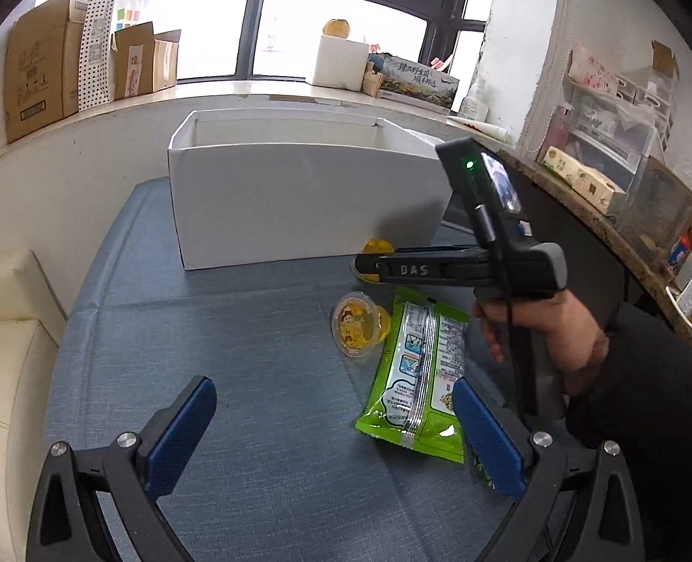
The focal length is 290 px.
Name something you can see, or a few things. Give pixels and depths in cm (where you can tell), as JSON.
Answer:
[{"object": "cluttered shelf", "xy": [622, 181]}, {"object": "white box", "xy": [304, 205], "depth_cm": 24.6}, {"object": "green snack packet", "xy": [419, 382], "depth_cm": 18.6}]

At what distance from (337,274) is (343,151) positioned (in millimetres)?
117

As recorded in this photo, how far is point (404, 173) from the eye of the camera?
0.847ft

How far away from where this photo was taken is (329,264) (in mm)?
289

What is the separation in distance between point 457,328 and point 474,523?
0.164m

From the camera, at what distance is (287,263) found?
0.911 feet

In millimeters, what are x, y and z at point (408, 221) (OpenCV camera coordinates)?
(68, -65, 303)

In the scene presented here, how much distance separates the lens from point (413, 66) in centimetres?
69.9

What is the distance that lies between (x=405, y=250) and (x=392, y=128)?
21.6cm

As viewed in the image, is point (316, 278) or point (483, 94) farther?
point (483, 94)

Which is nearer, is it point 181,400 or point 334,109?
point 181,400

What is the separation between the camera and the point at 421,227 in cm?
31.8

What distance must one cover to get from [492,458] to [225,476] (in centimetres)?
14.2

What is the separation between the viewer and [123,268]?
0.225 metres

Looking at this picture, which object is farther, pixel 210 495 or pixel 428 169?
pixel 428 169

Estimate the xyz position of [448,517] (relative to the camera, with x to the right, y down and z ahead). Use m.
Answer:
(0.067, 0.148, 0.126)

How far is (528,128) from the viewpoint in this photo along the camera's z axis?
62.6 cm

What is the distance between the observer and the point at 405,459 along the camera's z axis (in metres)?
0.156
